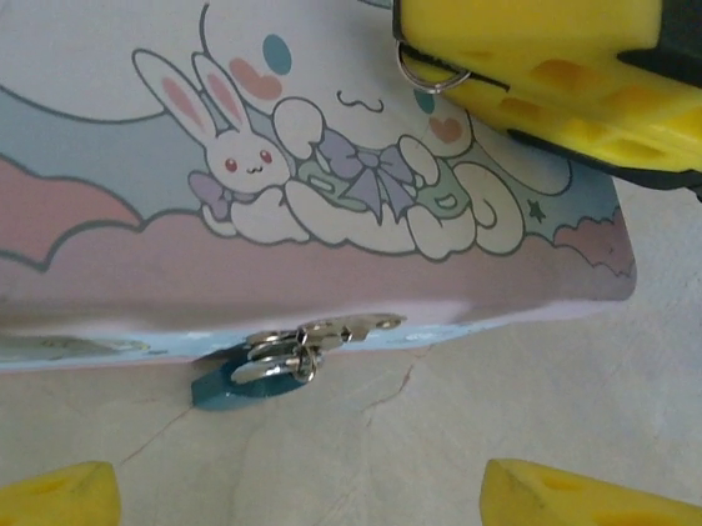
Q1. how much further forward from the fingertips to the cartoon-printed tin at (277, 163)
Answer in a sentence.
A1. Depth-wise, along the approach, the cartoon-printed tin at (277, 163) lies in front of the fingers by 12mm.

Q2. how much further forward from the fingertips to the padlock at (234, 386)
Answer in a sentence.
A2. Depth-wise, along the approach, the padlock at (234, 386) lies in front of the fingers by 29mm.

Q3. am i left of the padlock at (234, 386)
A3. No.

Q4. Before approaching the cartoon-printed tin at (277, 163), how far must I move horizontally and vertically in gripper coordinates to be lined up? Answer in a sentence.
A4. To center the cartoon-printed tin at (277, 163) on the tool axis, the gripper moves 4mm left and 58mm up.

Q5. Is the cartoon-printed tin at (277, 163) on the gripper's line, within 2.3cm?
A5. No.

